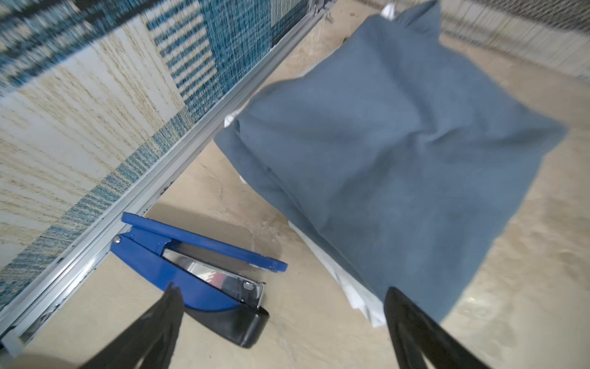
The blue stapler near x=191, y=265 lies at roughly 175 mm from the camera.
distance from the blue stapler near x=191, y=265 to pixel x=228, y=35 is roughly 288 mm
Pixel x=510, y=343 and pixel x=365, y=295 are 138 mm apart.
